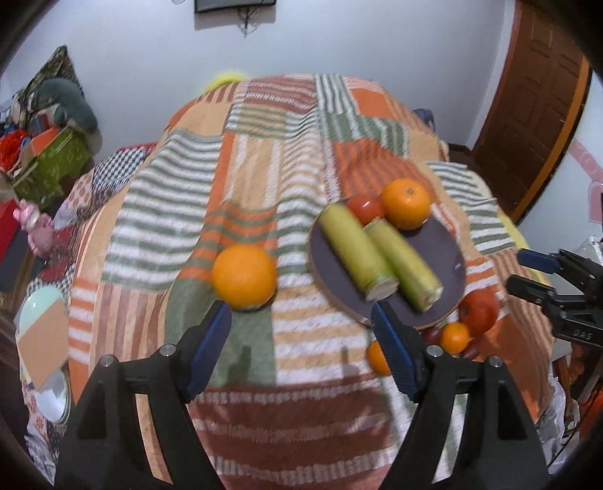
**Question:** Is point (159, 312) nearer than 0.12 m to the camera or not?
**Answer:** no

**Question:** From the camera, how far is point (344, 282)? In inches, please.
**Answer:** 8.8 in

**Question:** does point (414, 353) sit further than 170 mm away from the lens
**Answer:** no

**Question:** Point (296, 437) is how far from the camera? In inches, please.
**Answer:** 5.2 in

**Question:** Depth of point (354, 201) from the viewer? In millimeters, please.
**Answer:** 261 mm

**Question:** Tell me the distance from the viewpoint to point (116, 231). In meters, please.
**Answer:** 0.218 m

